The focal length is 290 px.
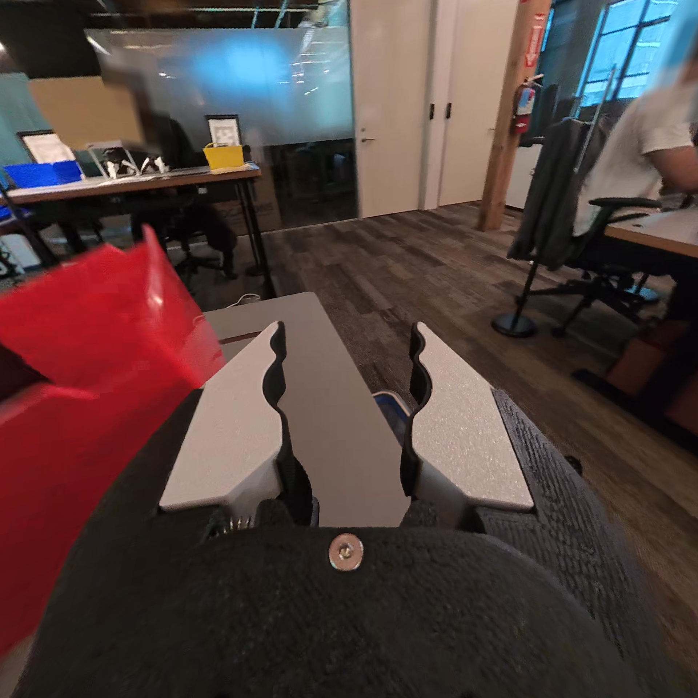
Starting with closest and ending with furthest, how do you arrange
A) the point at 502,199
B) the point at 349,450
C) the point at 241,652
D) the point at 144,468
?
the point at 241,652 → the point at 144,468 → the point at 349,450 → the point at 502,199

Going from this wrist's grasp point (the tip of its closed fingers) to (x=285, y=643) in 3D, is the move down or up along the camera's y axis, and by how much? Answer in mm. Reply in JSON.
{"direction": "down", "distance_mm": 54}

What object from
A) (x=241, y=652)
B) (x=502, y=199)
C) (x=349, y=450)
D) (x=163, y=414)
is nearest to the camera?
(x=241, y=652)

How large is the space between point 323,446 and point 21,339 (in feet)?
1.053

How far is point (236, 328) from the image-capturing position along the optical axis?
0.687 m

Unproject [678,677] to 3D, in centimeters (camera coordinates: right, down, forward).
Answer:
(70.8, 70.6, 62.9)

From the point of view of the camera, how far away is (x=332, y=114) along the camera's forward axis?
340.2cm

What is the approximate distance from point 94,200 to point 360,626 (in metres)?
2.055

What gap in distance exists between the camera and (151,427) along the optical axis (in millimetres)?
118

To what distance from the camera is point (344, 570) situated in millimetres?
48

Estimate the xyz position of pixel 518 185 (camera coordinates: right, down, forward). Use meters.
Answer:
(2.204, -2.119, 3.806)

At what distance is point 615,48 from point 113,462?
5.444m

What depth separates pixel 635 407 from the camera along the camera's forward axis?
3.944 feet

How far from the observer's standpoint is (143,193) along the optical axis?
1.520m

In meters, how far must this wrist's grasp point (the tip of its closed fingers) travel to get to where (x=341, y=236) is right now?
3.626

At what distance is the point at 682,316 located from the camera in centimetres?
129.7

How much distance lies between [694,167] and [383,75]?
3.383 meters

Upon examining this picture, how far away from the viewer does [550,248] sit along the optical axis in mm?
1500

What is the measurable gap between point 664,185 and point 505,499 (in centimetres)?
184.7

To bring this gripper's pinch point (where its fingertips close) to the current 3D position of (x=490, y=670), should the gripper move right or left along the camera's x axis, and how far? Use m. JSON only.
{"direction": "right", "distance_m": 0.019}

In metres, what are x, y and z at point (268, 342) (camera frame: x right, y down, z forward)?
(-0.032, -0.003, 0.115)

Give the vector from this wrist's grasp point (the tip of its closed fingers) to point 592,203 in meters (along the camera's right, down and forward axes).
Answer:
(1.103, -0.645, 1.171)

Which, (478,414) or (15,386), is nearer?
(478,414)

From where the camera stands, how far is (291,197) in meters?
3.772

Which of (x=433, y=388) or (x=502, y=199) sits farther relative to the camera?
(x=502, y=199)

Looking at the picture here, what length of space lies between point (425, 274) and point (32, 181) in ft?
8.149

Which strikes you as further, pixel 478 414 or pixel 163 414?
pixel 163 414
